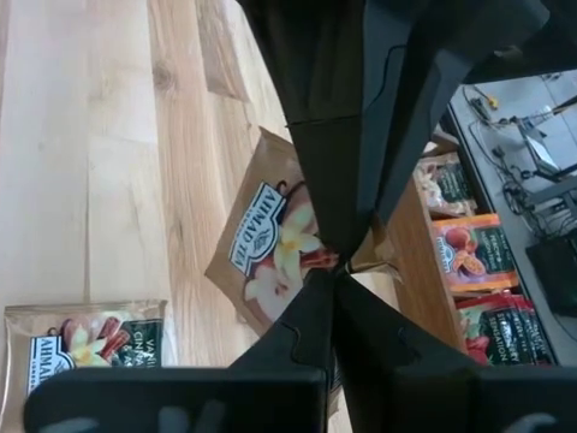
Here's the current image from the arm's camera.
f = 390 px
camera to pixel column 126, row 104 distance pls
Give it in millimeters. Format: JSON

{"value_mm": 266}

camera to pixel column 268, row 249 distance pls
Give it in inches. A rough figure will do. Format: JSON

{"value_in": 5}

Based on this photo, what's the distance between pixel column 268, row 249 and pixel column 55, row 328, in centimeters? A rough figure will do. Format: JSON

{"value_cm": 13}

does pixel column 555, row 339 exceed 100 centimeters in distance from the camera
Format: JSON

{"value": true}

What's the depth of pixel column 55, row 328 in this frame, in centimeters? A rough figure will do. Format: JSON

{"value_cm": 19}

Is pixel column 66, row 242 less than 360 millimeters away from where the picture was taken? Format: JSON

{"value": true}

